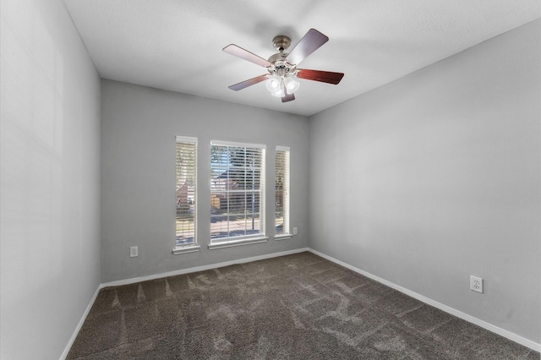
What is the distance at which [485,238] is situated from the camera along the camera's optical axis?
7.11ft

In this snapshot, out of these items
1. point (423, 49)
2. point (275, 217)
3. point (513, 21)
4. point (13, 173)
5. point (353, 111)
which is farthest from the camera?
point (275, 217)

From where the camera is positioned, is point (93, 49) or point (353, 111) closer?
point (93, 49)

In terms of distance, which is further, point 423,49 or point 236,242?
point 236,242

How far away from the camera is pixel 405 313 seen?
7.82 feet

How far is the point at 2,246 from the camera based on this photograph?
1015mm

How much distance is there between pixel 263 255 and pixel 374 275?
1.74 m

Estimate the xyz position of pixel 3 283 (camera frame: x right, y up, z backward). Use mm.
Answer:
(-1156, -449, -1019)

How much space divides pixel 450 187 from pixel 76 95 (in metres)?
3.63

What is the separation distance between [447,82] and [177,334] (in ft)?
11.7

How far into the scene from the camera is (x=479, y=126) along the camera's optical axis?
2.21m

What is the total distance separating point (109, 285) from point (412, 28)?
4254 millimetres

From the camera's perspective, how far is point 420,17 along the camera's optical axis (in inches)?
73.6

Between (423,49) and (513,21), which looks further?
(423,49)

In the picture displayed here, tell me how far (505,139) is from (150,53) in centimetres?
341

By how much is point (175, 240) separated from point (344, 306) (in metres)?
2.35

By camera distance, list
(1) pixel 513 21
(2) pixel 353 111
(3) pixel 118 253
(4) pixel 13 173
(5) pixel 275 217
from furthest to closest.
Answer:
1. (5) pixel 275 217
2. (2) pixel 353 111
3. (3) pixel 118 253
4. (1) pixel 513 21
5. (4) pixel 13 173

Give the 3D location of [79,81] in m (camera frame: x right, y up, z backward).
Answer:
(-1.70, 0.88, -2.10)

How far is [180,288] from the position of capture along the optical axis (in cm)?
291

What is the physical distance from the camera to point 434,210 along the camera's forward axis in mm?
2555

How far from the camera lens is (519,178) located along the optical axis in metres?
1.97

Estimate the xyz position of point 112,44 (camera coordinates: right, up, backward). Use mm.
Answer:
(-1506, 1289, -2232)

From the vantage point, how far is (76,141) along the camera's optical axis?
79.4 inches
